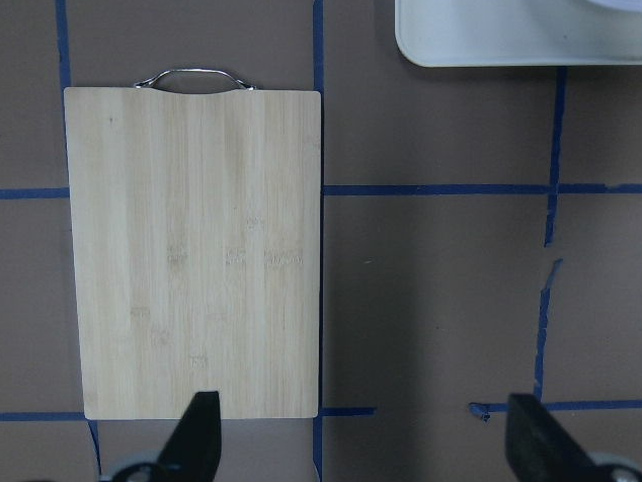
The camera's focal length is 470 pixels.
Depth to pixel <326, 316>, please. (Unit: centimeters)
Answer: 49.2 cm.
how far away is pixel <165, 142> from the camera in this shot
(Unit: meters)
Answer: 0.452 m.
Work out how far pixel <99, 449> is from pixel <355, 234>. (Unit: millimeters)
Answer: 362 mm.
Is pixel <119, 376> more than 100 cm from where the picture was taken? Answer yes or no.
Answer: No.
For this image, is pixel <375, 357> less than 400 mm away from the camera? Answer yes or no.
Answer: No.
